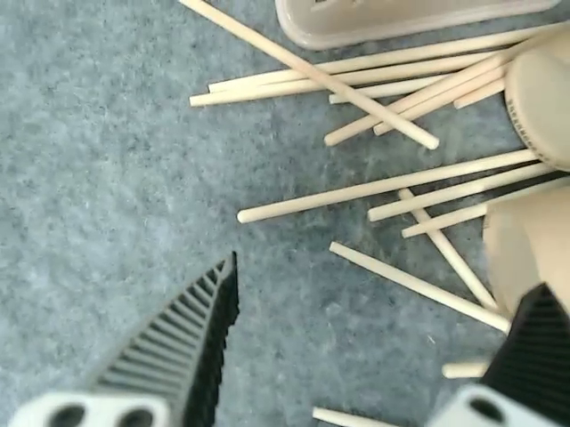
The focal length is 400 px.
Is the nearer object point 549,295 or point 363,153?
point 549,295

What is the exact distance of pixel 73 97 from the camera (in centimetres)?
16.9

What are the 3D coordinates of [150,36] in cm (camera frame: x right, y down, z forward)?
(-5.3, -7.3, 16.9)

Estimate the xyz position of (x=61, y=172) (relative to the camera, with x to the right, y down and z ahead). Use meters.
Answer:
(-0.089, -0.016, 0.169)

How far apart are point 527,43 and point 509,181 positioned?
0.185 ft

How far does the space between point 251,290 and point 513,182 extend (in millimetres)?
120

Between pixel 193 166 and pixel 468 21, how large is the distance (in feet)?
0.424

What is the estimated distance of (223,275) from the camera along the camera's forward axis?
117 millimetres

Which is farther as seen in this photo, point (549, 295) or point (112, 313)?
point (112, 313)

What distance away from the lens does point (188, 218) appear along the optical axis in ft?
0.560

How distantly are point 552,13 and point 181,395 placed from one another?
203mm

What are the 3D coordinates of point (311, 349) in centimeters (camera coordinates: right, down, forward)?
(1.5, 5.9, 17.5)

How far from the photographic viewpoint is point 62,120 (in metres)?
0.169

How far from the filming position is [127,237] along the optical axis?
0.559 ft

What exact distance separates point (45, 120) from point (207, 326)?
0.125 m

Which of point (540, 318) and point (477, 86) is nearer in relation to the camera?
point (540, 318)

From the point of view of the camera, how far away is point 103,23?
168mm

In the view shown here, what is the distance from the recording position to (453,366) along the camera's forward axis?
0.175 meters

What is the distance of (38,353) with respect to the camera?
0.562ft

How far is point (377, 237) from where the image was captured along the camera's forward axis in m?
0.173

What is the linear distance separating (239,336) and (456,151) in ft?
0.398
